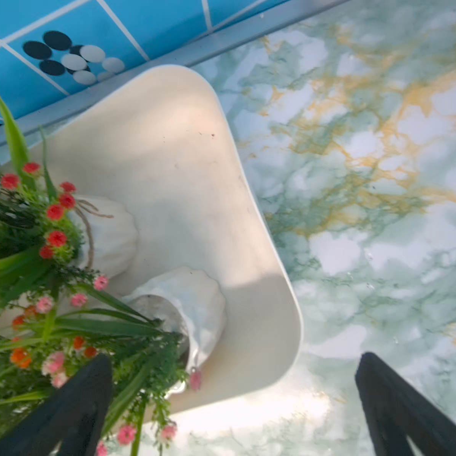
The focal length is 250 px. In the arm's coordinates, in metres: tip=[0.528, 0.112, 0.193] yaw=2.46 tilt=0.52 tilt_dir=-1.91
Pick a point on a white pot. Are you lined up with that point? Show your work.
White pot: at (111, 220)
Where the gripper would land: (260, 280)
Gap right in the picture ~ -0.143 m
Gap up in the picture ~ 0.056 m
Picture right, in the arm's axes = (cos(yaw), sin(yaw)) = (cos(2.46), sin(2.46)) = (-0.777, 0.630)
Picture up, in the arm's axes = (-sin(yaw), cos(yaw)) = (-0.630, -0.777)
Move = gap right * picture right + gap up * picture up = -0.143 * (-0.777, 0.630) + 0.056 * (-0.630, -0.777) = (0.076, -0.134) m
New position = tip + move = (0.528, 0.112) + (0.076, -0.134) = (0.604, -0.022) m
Distance to move = sqrt(0.076**2 + (-0.134)**2) = 0.154 m
Lined up (within 0.02 m)? 0.154 >= 0.02, so no
